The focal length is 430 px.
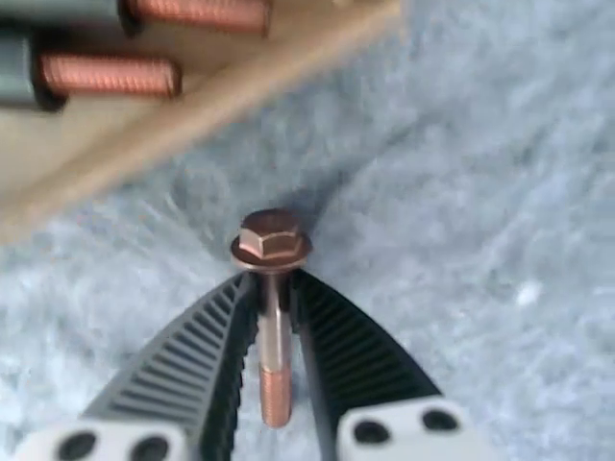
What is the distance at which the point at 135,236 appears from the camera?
125mm

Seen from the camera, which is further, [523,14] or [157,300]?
[157,300]

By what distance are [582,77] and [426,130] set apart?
4.1cm

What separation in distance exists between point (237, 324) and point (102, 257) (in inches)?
1.99

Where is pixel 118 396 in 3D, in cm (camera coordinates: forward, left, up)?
(8.1, 3.5, -3.0)

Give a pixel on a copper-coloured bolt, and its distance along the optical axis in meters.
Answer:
(274, 322), 0.122 meters

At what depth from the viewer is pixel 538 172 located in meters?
0.121

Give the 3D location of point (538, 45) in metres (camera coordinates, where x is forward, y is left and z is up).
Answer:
(0.107, -0.057, 0.046)

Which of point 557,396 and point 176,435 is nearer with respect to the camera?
point 176,435

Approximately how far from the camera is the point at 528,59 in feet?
0.357

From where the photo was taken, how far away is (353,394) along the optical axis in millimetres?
83

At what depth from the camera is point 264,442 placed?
16.3 centimetres

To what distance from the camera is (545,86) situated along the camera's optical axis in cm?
11.1

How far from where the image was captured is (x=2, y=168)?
4.55 inches

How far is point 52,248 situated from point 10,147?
0.029 m

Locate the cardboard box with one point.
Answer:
(207, 119)

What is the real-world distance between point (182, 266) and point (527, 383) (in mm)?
125

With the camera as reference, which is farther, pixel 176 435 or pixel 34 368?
pixel 34 368

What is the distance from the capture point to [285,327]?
0.406 ft
